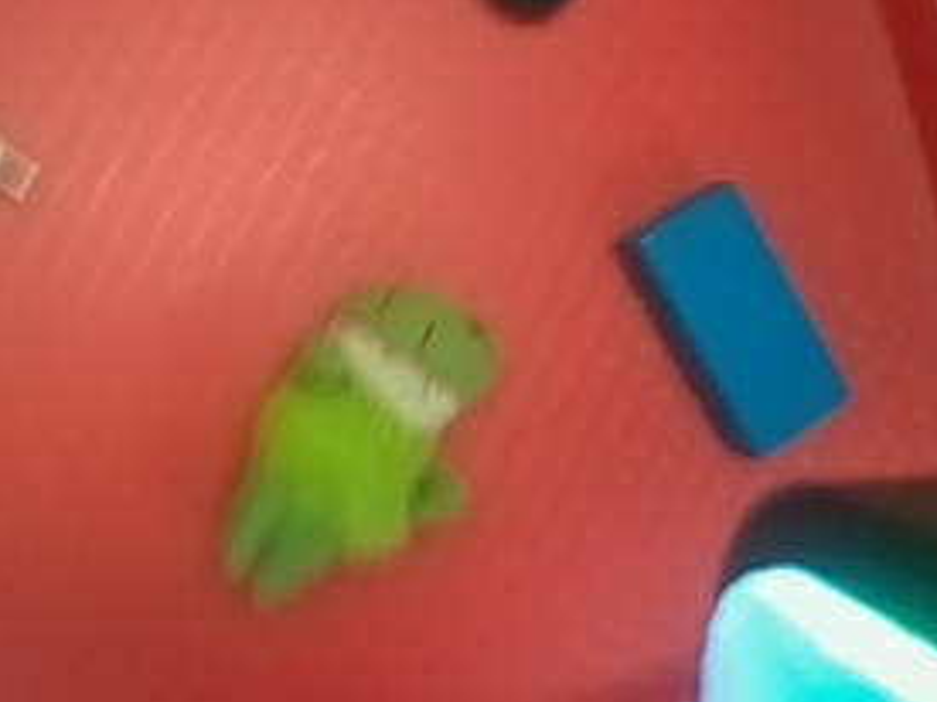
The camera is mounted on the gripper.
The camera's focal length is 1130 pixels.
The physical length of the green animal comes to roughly 62 millimetres.
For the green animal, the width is 44 millimetres.
